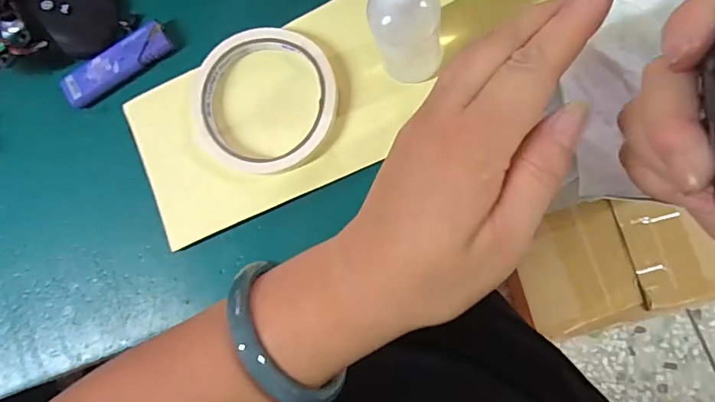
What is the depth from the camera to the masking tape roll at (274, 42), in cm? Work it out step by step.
Opposite edges: (264, 27), (264, 174)
Real size across the view ≈ 9.4 cm
Size in pixels = 174 - 27 = 147 px
Focal length ≈ 470 px
Distance = focal length * real size / size in pixels = 470 * 9.4 / 147 = 30.1 cm
